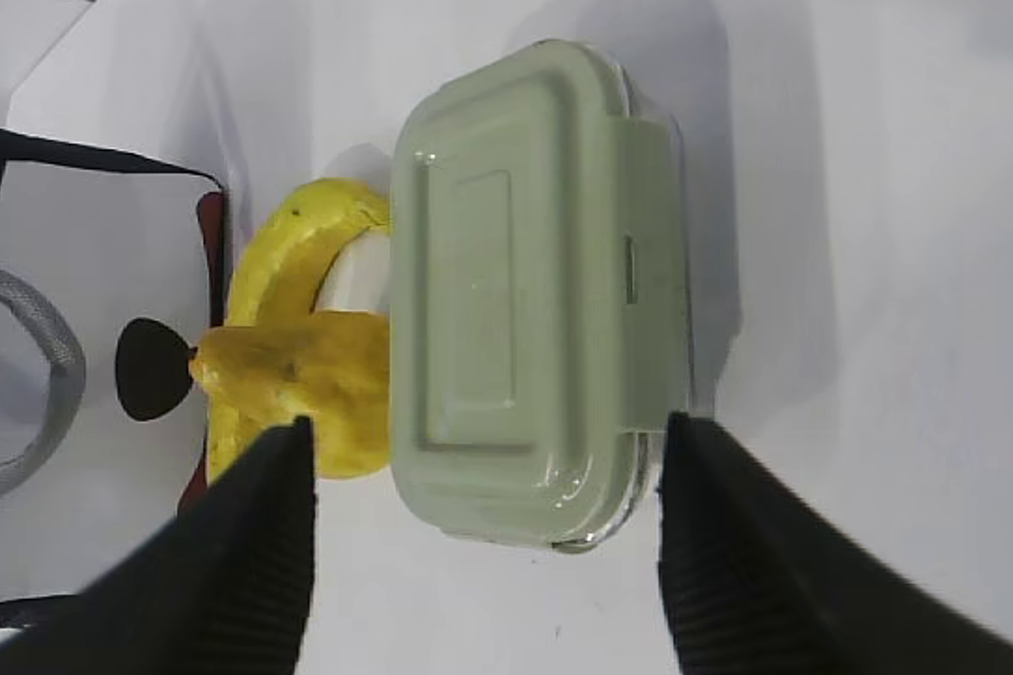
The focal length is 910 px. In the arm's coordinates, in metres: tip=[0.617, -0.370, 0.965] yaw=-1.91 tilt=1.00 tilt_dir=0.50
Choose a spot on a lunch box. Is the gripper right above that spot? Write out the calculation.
Lunch box: at (527, 280)
Spot straight below the gripper: (954, 459)
Offset right in the image ≈ -0.083 m
Offset up in the image ≈ 0.049 m
Image right, in the arm's axes = (cos(yaw), sin(yaw)) = (cos(-1.91), sin(-1.91)) = (-0.333, -0.943)
Image up, in the arm's axes = (-sin(yaw), cos(yaw)) = (0.943, -0.333)
Move = offset right × image right + offset up × image up = -0.083 × (-0.333, -0.943) + 0.049 × (0.943, -0.333) = (0.074, 0.062) m
New position = tip + move = (0.617, -0.370) + (0.074, 0.062) = (0.691, -0.308) m
Distance to move = √(0.074² + 0.062²) = 0.097 m
Lined up (within 0.02 m)? 0.097 ≥ 0.02, so no
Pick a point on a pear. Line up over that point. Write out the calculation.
Pear: at (312, 375)
Spot straight below the gripper: (954, 459)
Offset right in the image ≈ -0.202 m
Offset up in the image ≈ 0.031 m
Image right, in the arm's axes = (cos(yaw), sin(yaw)) = (cos(-1.91), sin(-1.91)) = (-0.333, -0.943)
Image up, in the arm's axes = (-sin(yaw), cos(yaw)) = (0.943, -0.333)
Move = offset right × image right + offset up × image up = -0.202 × (-0.333, -0.943) + 0.031 × (0.943, -0.333) = (0.096, 0.180) m
New position = tip + move = (0.617, -0.370) + (0.096, 0.180) = (0.713, -0.190) m
Distance to move = √(0.096² + 0.180²) = 0.204 m
Lined up before the move (within 0.02 m)? 0.204 ≥ 0.02, so no
